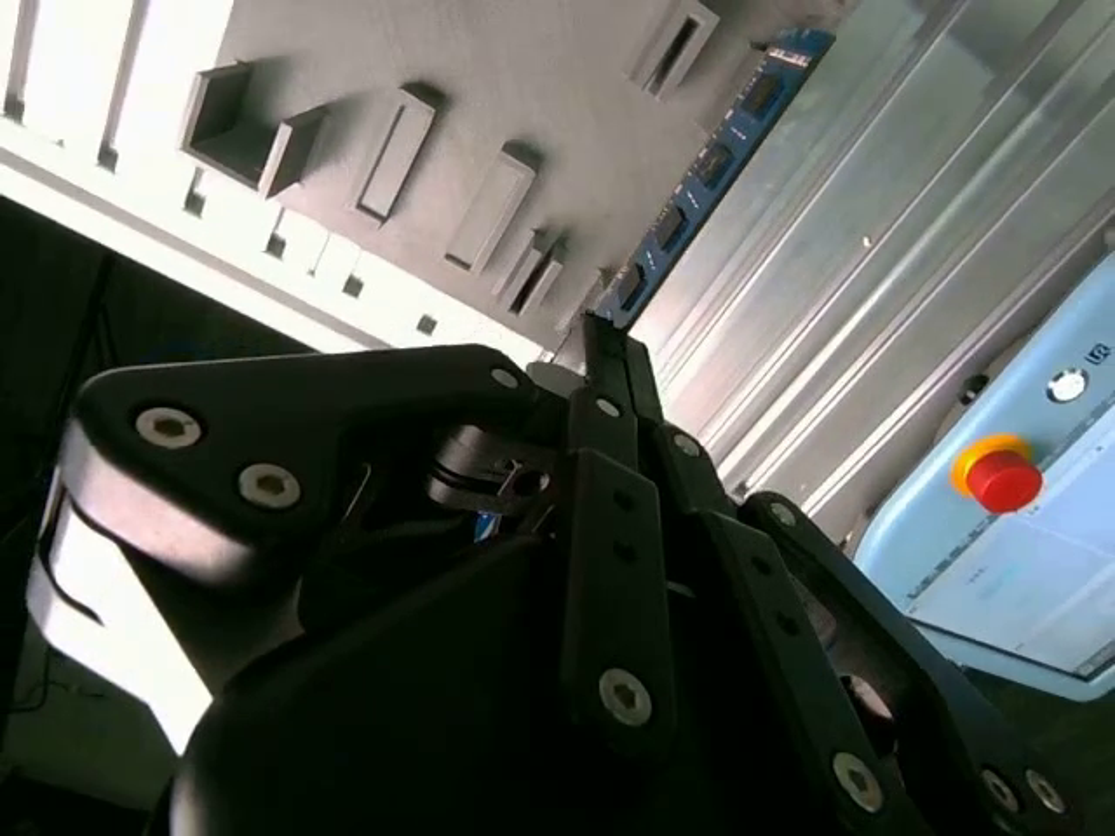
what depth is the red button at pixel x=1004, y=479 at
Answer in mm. 312 mm, roughly.
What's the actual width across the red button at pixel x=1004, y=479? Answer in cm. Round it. I'd put it at 3 cm.
